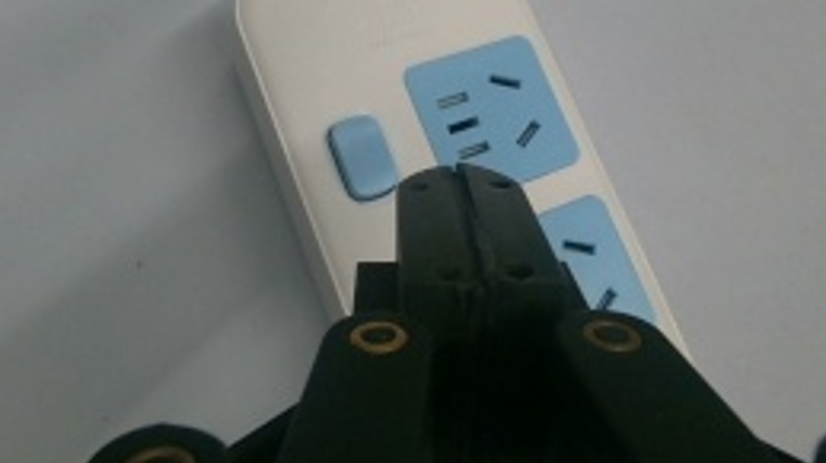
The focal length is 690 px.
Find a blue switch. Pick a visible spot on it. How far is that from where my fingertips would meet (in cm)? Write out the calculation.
Where the fingertips would meet: at (448, 225), depth ≈ 11.4 cm
Blue switch: at (361, 154), depth ≈ 15.4 cm
Forward = object depth - fingertip depth = 15.4 - 11.4 = 4.0 cm
Right of the fingertips ≈ -1.6 cm
Down from the fingertips ≈ -1.3 cm
Distance = √(forward² + right² + down²) = √(4.0² + (-1.6)² + (-1.3)²) = 4.5 cm
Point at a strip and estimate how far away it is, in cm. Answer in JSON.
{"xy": [400, 20], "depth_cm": 16.5}
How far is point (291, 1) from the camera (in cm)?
16.2
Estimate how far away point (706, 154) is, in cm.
20.6
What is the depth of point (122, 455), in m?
0.058
